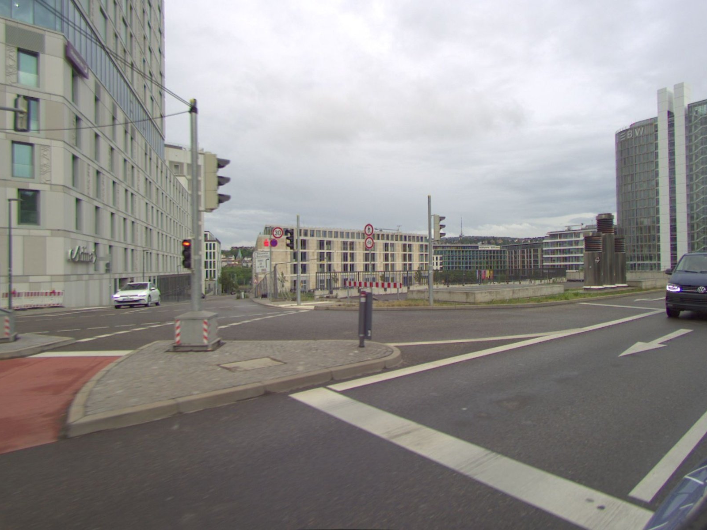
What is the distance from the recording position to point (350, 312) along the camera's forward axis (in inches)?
574

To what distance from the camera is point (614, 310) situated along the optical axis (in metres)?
14.8

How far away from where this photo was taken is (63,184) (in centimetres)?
2893

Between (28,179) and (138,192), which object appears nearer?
(28,179)

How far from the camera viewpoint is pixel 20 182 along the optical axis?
1076 inches

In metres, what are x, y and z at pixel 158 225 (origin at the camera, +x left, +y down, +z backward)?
(26.84, -5.23, -60.00)

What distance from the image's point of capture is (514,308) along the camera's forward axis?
15164 millimetres

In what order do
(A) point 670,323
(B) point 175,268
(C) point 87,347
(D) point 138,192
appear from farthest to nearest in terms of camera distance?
(B) point 175,268 → (D) point 138,192 → (A) point 670,323 → (C) point 87,347

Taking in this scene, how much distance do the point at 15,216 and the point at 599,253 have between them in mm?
34395

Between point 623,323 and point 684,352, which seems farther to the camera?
point 623,323

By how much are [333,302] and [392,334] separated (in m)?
11.8

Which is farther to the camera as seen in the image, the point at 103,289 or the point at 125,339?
the point at 103,289

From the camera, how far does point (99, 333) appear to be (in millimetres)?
10889

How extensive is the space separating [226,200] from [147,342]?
11.8 feet

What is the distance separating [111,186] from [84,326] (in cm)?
3073

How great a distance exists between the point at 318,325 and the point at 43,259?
25.4 metres

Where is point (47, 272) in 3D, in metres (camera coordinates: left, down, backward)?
(19.87, 0.48, -28.19)

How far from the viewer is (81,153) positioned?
32.1 m

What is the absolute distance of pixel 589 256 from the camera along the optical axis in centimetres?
2350

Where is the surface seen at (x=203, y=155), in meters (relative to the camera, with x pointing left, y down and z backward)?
(2.51, -1.77, -7.29)

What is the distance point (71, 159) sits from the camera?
30.1m

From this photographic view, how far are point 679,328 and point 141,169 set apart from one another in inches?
2077

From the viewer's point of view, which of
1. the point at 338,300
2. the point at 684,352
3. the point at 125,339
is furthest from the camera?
the point at 338,300
